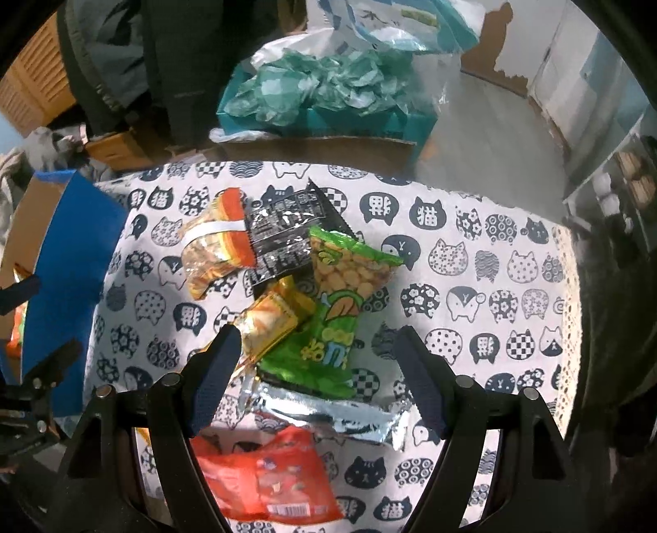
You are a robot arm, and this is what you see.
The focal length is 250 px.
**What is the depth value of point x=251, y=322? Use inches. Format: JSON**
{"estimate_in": 8.1}

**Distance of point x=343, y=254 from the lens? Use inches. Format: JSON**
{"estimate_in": 7.9}

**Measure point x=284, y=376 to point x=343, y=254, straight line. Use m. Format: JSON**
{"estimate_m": 0.112}

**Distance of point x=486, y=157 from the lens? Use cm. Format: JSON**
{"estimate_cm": 73.3}

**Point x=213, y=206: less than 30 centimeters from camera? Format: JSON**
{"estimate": true}

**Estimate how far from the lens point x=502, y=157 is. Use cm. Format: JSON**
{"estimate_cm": 73.6}

